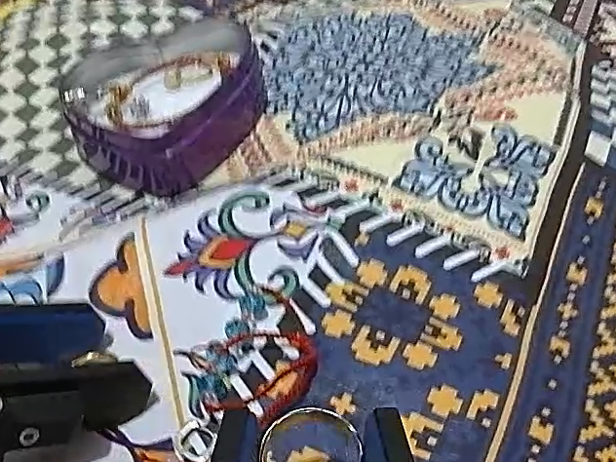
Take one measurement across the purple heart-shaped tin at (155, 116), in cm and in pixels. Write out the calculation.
Actual size ~ 9.3 cm
Opposite edges: (78, 141), (263, 83)
Size in the image = sqrt((263 - 78)**2 + (141 - 83)**2) = 194 px
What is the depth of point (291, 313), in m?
0.176
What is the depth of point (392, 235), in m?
0.199
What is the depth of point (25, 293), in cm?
18.6
